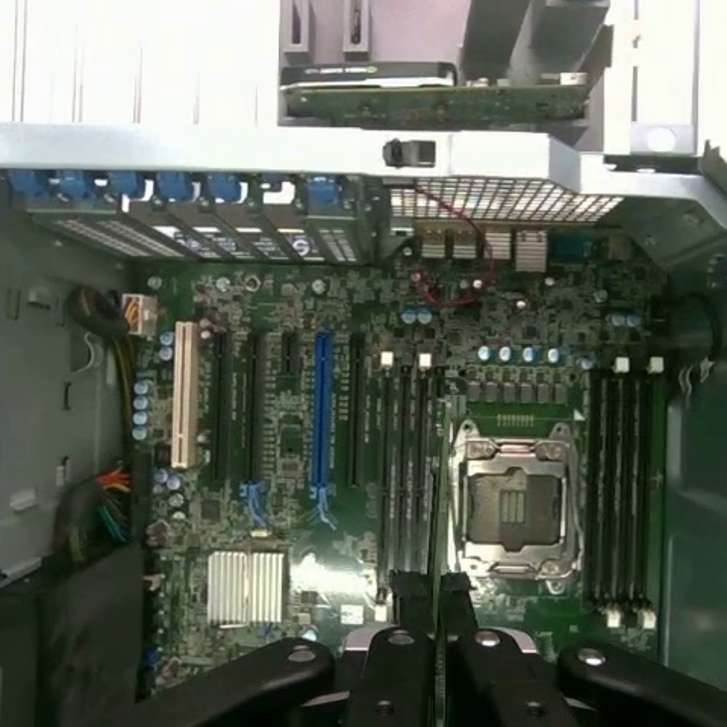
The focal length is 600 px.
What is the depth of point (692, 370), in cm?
33.2
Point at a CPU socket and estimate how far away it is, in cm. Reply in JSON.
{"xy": [512, 515], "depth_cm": 35.7}
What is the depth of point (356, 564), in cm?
35.9
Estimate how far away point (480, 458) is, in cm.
35.6
